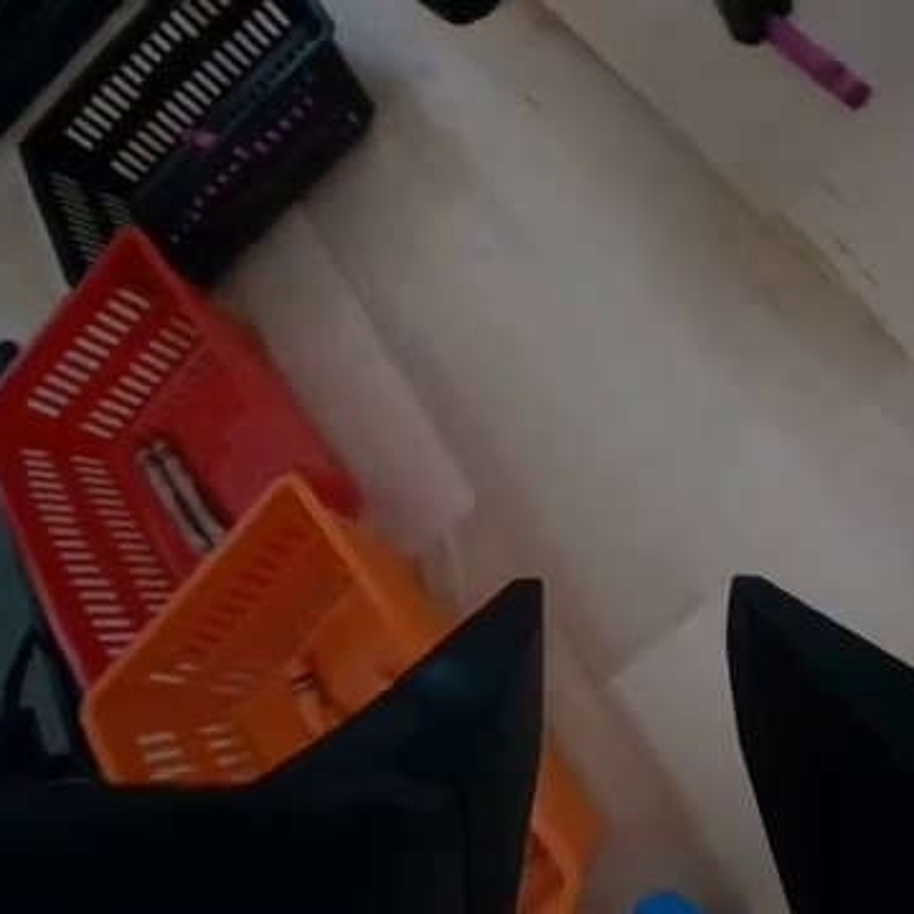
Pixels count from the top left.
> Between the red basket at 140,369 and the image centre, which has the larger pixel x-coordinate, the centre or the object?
the centre
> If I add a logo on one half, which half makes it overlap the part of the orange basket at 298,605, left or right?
left
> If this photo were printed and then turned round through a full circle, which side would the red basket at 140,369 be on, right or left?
left
